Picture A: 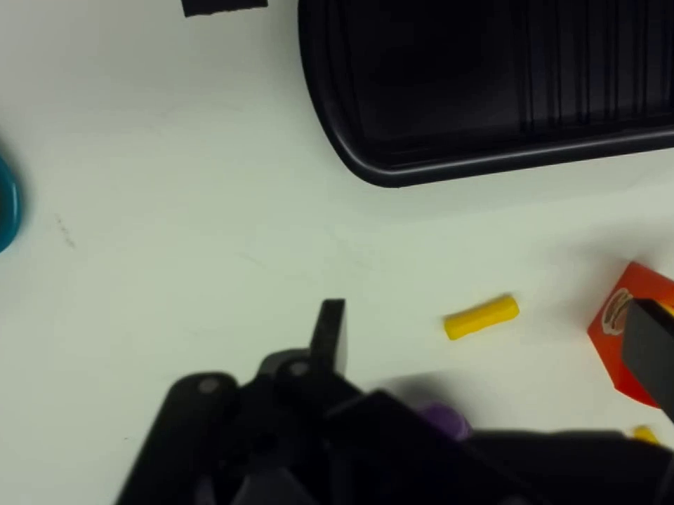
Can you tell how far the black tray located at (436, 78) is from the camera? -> 31.5 cm
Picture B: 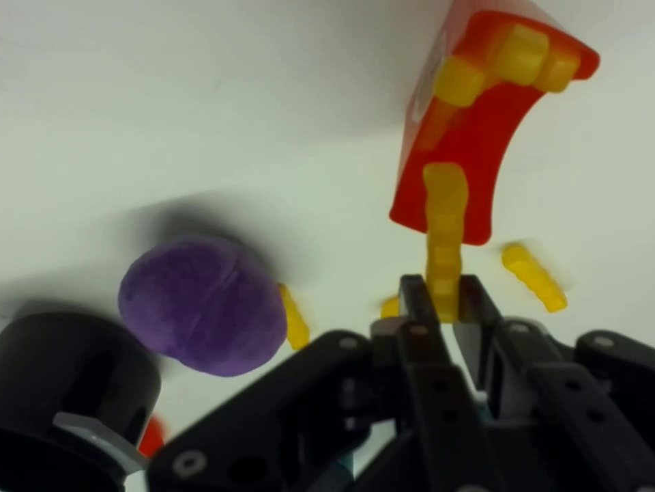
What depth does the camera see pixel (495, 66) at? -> 13.4 cm
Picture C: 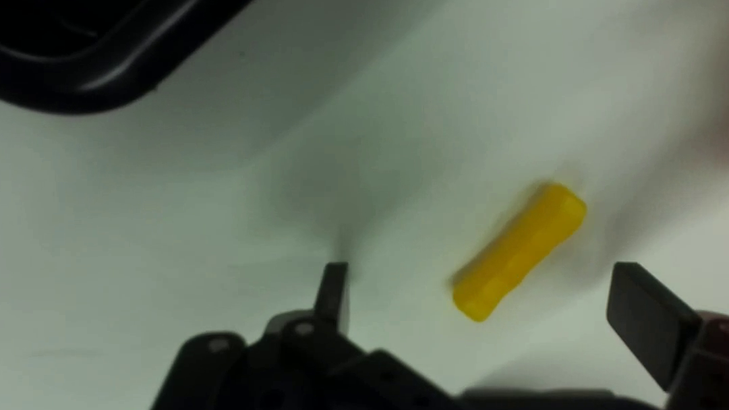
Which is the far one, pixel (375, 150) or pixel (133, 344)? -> Pixel (133, 344)
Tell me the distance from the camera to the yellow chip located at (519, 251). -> 16.3 cm
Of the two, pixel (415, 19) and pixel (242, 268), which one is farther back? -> Pixel (242, 268)
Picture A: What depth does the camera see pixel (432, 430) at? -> 8.8 cm
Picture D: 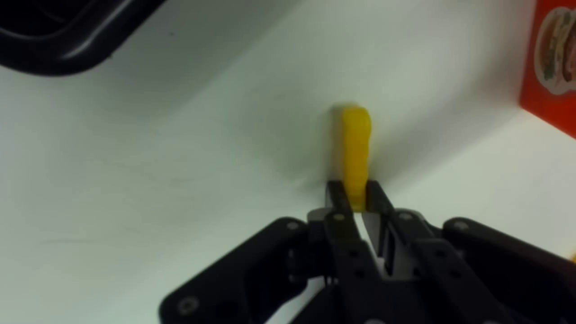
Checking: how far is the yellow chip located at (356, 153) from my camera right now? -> 15.9 cm
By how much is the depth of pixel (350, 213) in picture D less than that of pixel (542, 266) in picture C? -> 4.1 cm
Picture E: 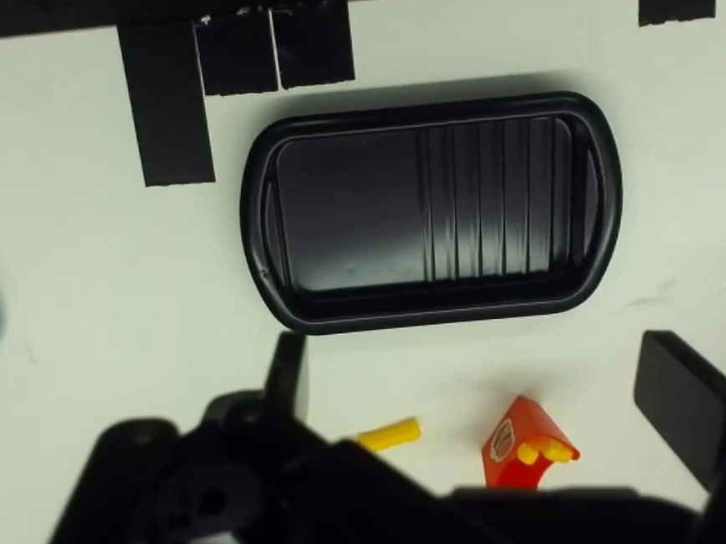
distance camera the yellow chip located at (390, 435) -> 50.1 cm
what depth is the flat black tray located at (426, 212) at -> 44.4 cm
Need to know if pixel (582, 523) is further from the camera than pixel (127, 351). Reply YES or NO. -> NO
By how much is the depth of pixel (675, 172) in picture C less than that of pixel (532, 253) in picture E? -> 29.7 cm
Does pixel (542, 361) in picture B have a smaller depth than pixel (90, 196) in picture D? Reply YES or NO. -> YES
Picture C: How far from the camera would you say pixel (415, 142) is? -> 15.6 cm
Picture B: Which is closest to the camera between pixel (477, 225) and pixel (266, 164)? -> Pixel (477, 225)
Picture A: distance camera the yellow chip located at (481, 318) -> 35.7 cm
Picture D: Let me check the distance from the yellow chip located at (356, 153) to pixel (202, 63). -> 8.2 cm
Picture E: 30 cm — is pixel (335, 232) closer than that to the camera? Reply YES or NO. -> NO
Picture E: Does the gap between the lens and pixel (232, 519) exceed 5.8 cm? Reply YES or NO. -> YES
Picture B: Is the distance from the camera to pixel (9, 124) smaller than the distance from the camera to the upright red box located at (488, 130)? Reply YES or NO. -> NO
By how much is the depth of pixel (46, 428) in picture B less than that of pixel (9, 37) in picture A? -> 5.7 cm
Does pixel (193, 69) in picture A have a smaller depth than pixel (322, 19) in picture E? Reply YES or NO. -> YES
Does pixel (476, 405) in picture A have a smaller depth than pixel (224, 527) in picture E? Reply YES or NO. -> NO
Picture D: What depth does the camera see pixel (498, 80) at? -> 15.9 cm
